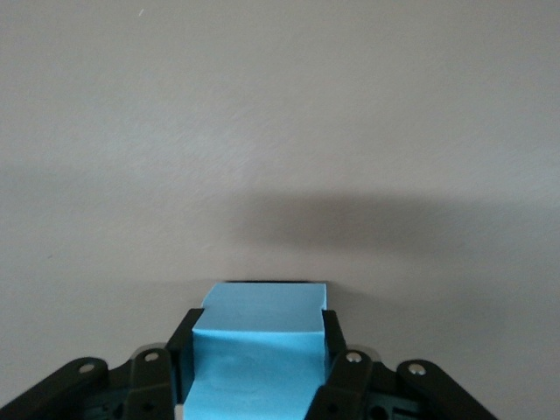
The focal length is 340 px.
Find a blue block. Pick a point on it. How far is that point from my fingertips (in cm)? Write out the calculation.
Where the fingertips would meet: pixel (261, 341), depth ≈ 16.4 cm
Blue block: pixel (259, 332), depth ≈ 12.7 cm
Forward = object depth − fingertip depth = 12.7 − 16.4 = -3.7 cm
Right of the fingertips ≈ 0.2 cm
Down from the fingertips ≈ -1.8 cm
Total distance = √(forward² + right² + down²) = √((-3.7)² + 0.2² + (-1.8)²) = 4.1 cm
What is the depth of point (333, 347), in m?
0.125
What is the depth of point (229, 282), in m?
0.201
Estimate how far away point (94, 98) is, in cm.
19.6
